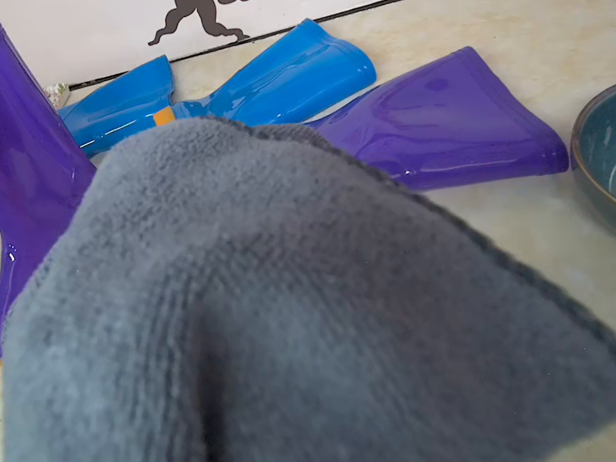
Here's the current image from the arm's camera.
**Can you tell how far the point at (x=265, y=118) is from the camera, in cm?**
54.2 cm.

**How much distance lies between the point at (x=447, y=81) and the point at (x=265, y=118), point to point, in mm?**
202 mm.

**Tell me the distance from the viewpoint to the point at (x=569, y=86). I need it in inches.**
19.7 in.

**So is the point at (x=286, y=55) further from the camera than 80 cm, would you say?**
Nope.

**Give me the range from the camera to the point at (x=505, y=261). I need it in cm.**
7.7 cm.

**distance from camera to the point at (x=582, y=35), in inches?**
21.0 in.

